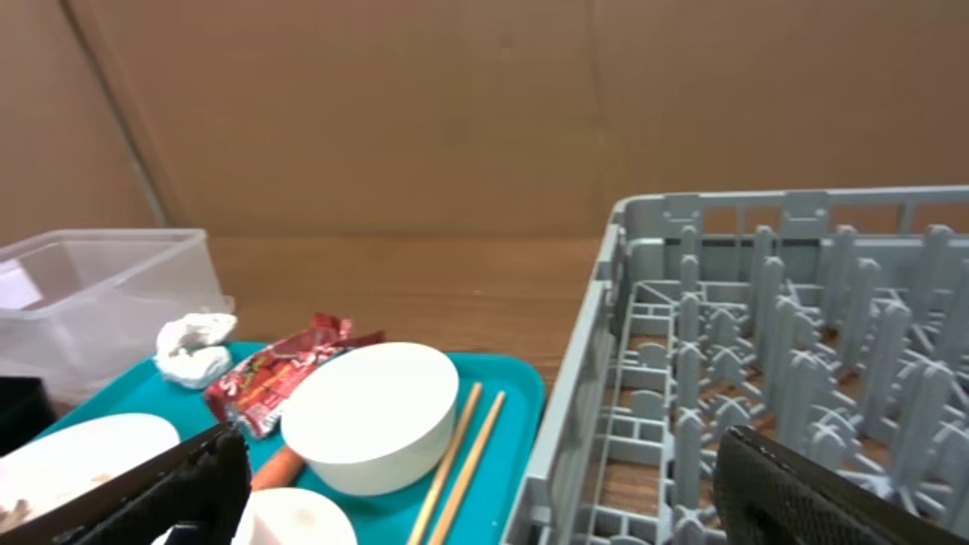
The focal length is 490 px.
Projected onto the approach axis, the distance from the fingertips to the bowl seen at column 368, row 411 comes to 7.6 in.
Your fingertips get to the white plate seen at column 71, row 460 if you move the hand 12.6 in left, 8.8 in down and 8.3 in forward.
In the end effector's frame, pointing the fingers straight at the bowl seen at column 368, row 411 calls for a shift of 3.1 in left and 6.1 in down.
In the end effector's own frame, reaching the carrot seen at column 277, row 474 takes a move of 5.3 in left, 7.3 in down and 6.5 in forward.
